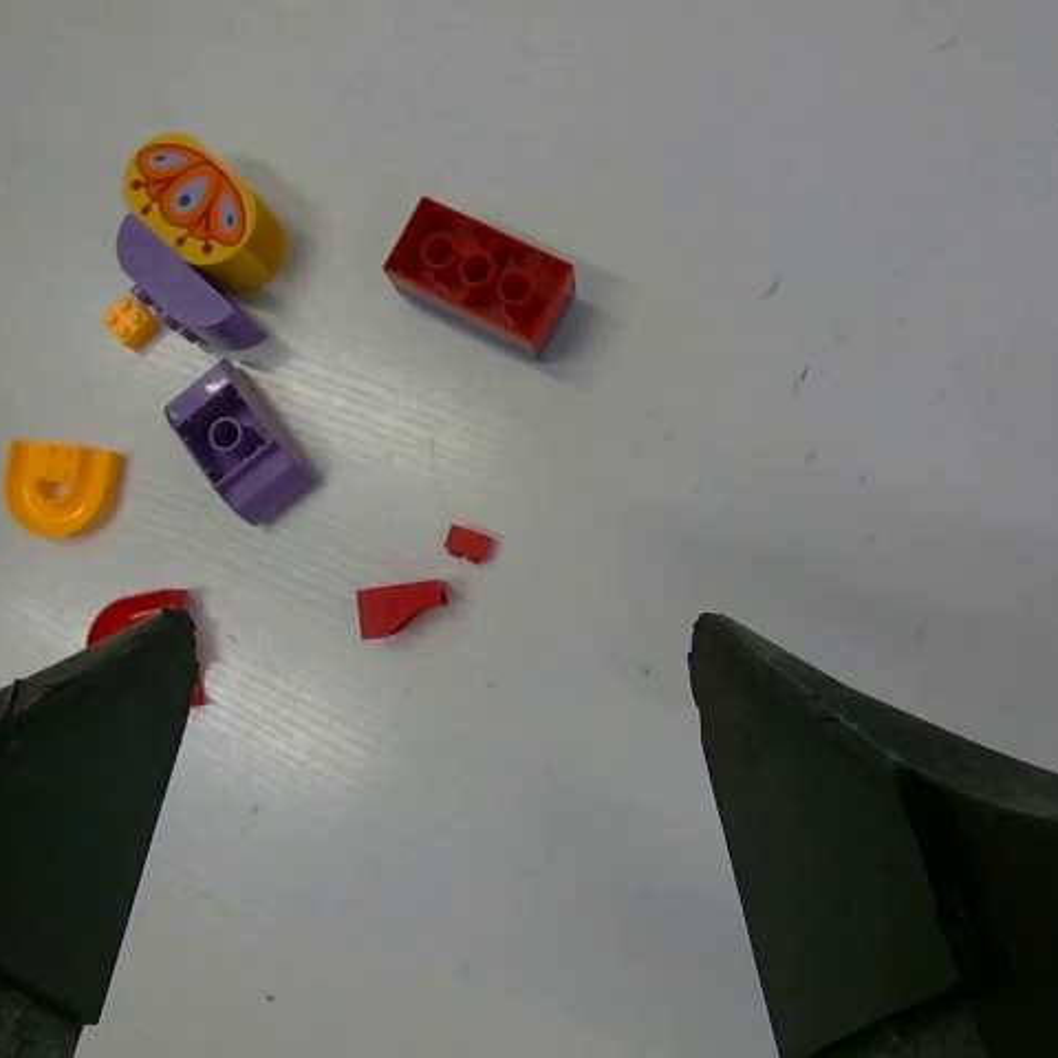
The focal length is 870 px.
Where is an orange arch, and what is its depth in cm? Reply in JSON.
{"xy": [58, 486], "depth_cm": 36.2}
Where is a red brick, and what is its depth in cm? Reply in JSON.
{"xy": [479, 274], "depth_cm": 32.6}
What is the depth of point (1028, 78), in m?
0.32
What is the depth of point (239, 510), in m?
0.33
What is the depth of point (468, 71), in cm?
35.6
